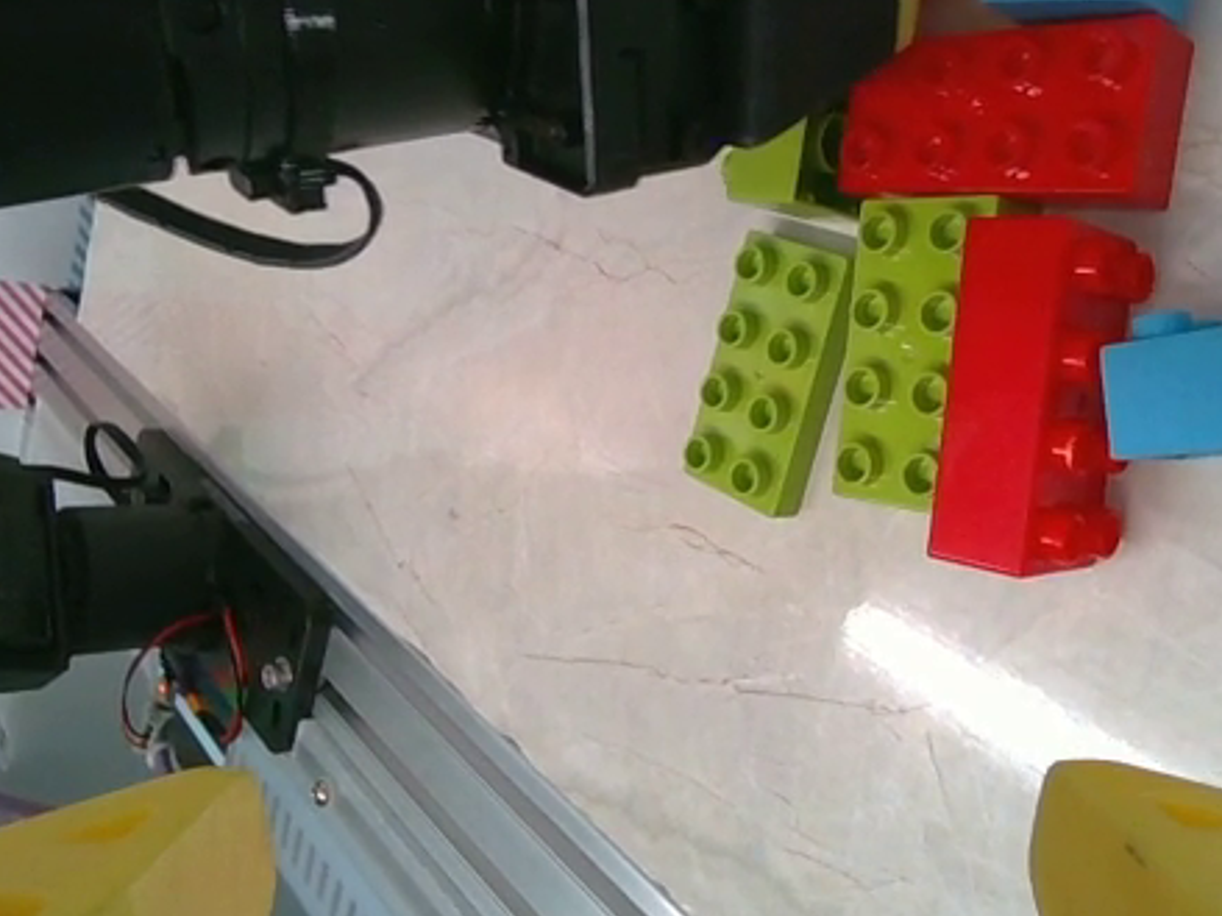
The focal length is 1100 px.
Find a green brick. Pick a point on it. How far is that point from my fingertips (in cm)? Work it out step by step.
Where the fingertips would meet: pixel (647, 820), depth ≈ 9.3 cm
Green brick: pixel (783, 332), depth ≈ 25.4 cm
Ahead = object depth − fingertip depth = 25.4 − 9.3 = 16.1 cm
Right of the fingertips ≈ 3.4 cm
Down from the fingertips ≈ -5.2 cm
Distance = √(ahead² + right² + down²) = √(16.1² + 3.4² + (-5.2)²) = 17.3 cm
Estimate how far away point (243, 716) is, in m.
0.455
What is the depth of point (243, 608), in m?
0.454
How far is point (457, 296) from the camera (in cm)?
37.0
